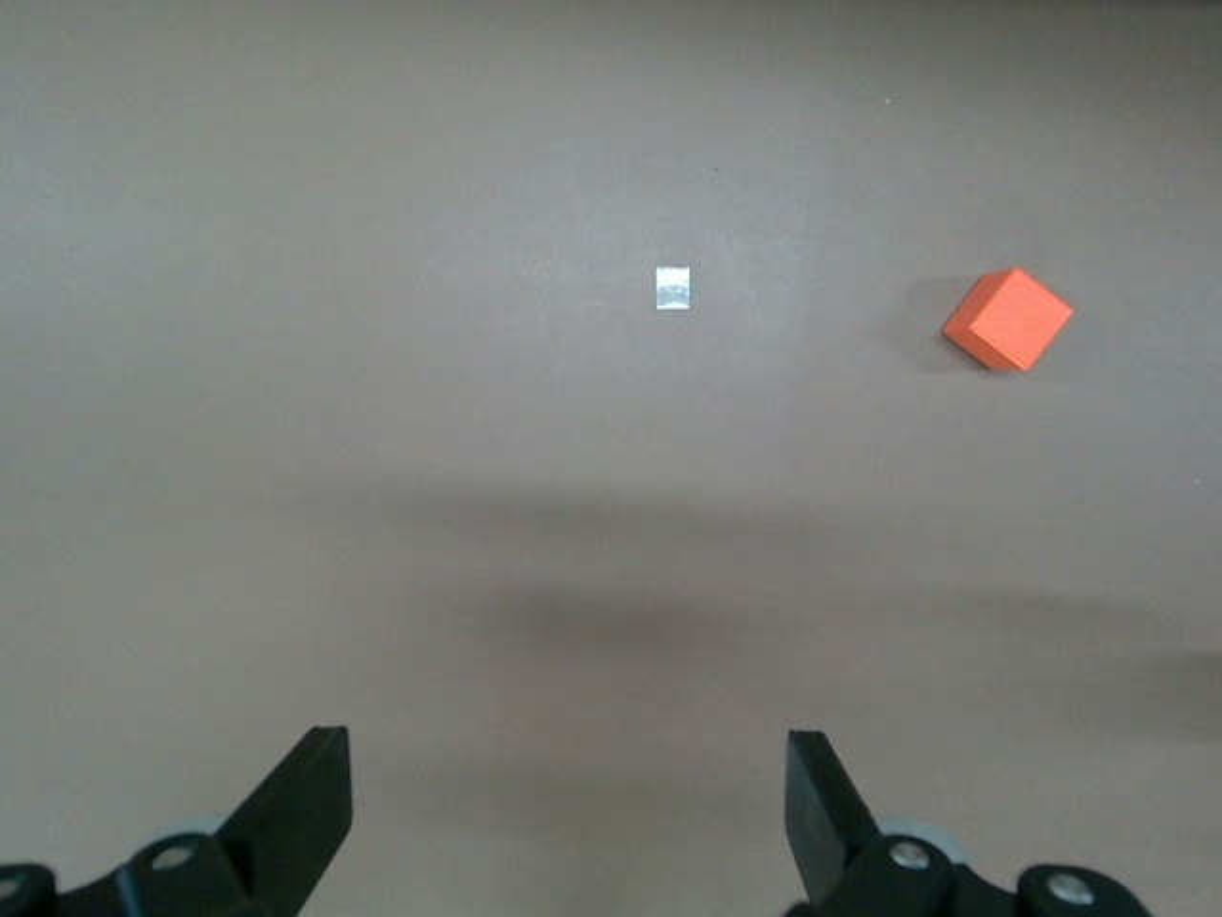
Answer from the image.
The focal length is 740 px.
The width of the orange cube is 60mm.
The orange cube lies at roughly 480mm from the camera.
